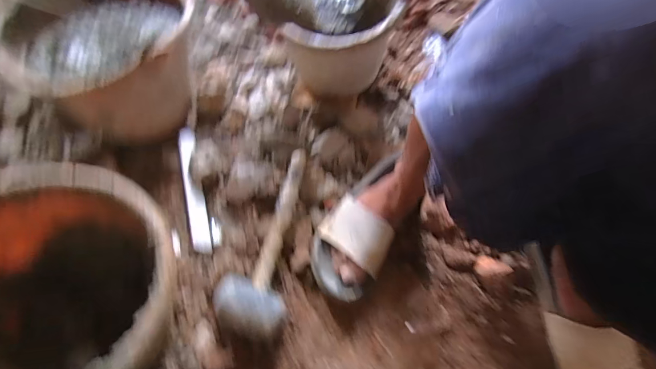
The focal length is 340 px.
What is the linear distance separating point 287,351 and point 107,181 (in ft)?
1.089

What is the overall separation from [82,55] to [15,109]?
0.839 ft

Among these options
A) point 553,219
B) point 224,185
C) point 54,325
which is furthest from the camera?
point 224,185

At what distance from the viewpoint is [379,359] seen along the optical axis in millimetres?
490

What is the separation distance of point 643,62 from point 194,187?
0.586 meters

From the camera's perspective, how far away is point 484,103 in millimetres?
192

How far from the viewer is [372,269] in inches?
19.52

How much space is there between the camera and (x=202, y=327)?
0.496 metres

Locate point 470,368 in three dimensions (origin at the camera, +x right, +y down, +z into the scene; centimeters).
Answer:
(20.5, 26.5, 48.3)

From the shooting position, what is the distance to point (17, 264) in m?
0.416

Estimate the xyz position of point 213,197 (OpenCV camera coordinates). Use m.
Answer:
(-0.207, 0.024, 0.605)

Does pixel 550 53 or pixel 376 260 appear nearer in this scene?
pixel 550 53

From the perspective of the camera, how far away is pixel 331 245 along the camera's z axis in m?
0.530

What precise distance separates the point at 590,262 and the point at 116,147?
75.5cm

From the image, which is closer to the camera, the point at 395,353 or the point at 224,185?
the point at 395,353

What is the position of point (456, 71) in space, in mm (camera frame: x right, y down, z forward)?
(81, -72, 212)

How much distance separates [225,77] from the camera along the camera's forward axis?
71.5 centimetres

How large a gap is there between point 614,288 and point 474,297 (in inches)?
8.03

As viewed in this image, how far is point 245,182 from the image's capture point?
589 mm

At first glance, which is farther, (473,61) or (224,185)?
(224,185)

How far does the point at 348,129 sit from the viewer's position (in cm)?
68.1

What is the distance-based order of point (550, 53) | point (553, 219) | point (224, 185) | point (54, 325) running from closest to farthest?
point (550, 53) → point (553, 219) → point (54, 325) → point (224, 185)

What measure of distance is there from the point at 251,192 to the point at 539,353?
1.668 feet
